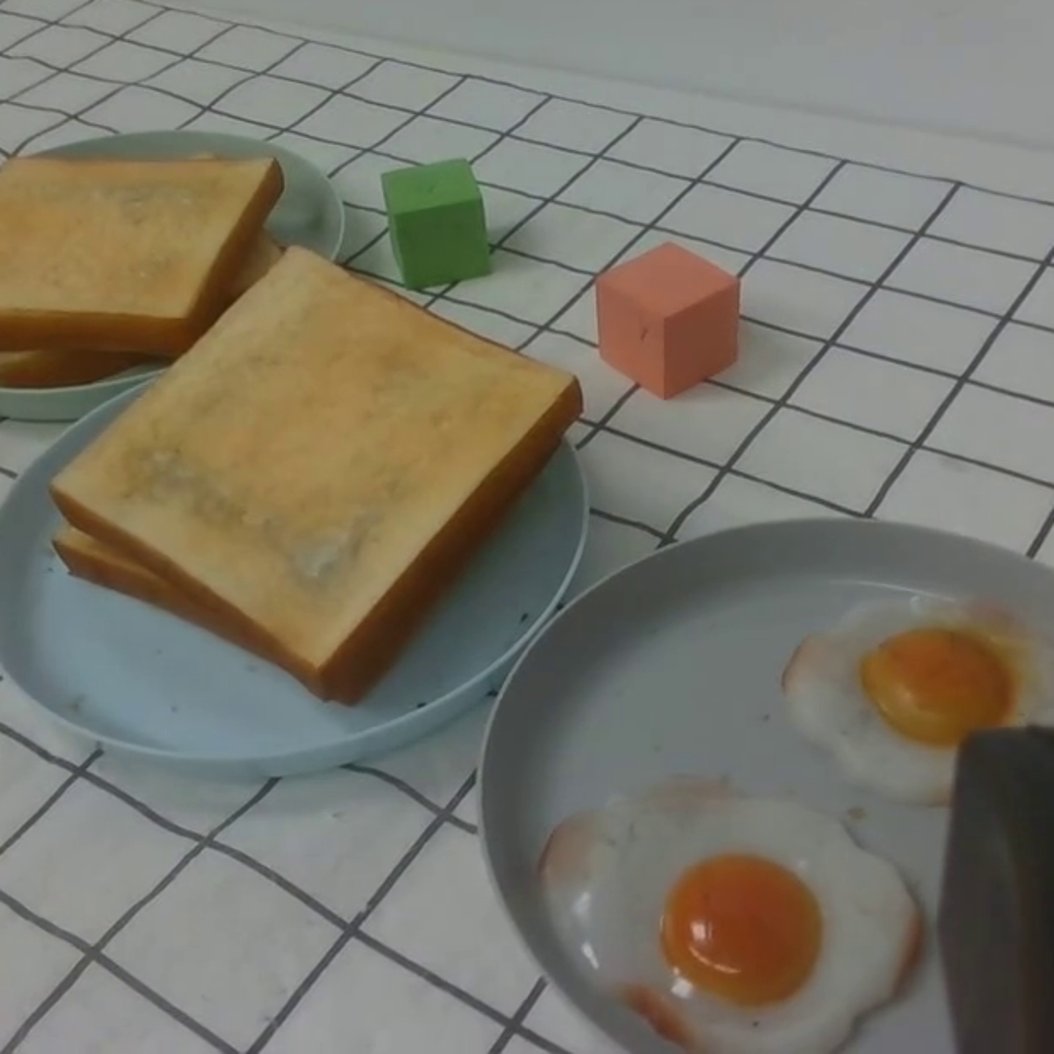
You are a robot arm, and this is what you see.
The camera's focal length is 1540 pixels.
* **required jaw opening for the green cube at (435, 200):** 36 mm
